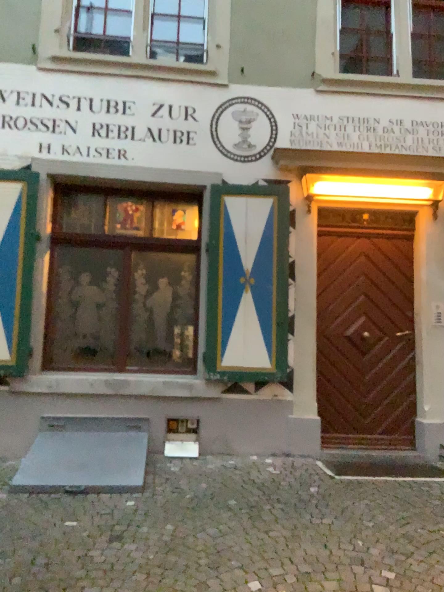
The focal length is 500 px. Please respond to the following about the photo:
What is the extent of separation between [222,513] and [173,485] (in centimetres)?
60

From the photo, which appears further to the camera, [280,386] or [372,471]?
[280,386]

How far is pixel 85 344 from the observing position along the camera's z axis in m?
4.85

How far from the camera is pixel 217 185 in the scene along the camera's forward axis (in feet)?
16.1

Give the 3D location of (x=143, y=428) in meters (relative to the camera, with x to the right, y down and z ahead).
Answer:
(-0.72, 1.28, 4.57)

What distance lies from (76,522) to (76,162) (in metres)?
3.22

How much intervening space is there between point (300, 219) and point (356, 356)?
4.84 ft

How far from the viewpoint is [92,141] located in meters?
4.95

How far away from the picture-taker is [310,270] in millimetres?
4949

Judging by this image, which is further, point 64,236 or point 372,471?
point 64,236

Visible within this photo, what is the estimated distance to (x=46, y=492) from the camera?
356cm

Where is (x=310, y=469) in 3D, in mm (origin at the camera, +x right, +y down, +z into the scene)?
(733, 1484, 4086)

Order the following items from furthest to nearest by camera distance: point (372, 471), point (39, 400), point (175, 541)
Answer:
point (39, 400) > point (372, 471) > point (175, 541)

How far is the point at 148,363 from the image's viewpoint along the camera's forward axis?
4.88 metres

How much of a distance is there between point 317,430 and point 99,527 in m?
2.35

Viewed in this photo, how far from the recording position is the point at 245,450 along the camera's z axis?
459 cm

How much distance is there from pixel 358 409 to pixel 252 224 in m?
2.11

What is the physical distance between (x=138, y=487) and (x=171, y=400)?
110 cm

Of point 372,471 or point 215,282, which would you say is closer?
point 372,471

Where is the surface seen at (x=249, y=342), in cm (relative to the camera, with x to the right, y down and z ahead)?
(27, 50, 469)

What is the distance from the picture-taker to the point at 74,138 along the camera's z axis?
493 centimetres

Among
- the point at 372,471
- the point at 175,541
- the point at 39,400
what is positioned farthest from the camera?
the point at 39,400

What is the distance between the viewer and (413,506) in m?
3.37
